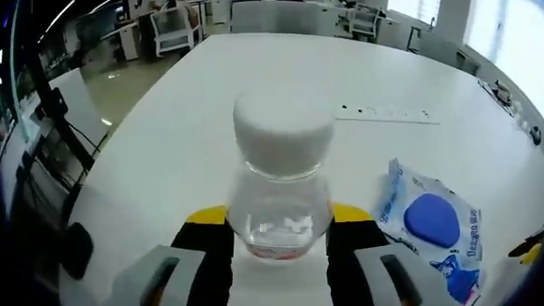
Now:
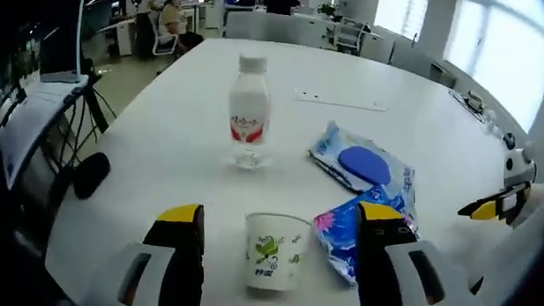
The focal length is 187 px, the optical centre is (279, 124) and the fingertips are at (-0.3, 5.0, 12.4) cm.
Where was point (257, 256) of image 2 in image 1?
out of view
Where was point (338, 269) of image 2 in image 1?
out of view
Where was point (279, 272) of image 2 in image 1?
out of view
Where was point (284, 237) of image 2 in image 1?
out of view
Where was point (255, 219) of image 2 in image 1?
out of view
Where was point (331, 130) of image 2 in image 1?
[395, 174]
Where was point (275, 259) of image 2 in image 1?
out of view
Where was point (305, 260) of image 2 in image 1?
out of view
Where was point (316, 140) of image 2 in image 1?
[377, 196]
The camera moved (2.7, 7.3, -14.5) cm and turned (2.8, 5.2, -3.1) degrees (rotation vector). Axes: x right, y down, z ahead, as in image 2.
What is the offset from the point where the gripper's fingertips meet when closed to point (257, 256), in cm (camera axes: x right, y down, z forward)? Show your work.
Same point in image 1: out of view, so can't triangulate
Estimated depth: about 14.3 cm
Right of the camera: about -2.2 cm
Down from the camera: about 12.4 cm
Offset = (right, down, depth) - fingertips = (-2.2, 12.4, 14.3) - (-0.3, 5.0, 12.4) = (-1.9, 7.4, 1.9) cm
Is that point where the fingertips would close? no
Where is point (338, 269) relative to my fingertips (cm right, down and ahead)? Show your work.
Same point in image 1: out of view, so can't triangulate
Estimated depth: about 15.1 cm
Right of the camera: about 6.4 cm
Down from the camera: about 15.8 cm
Offset = (right, down, depth) - fingertips = (6.4, 15.8, 15.1) - (-0.3, 5.0, 12.4) = (6.7, 10.8, 2.7) cm
Is that point where the fingertips would close? no
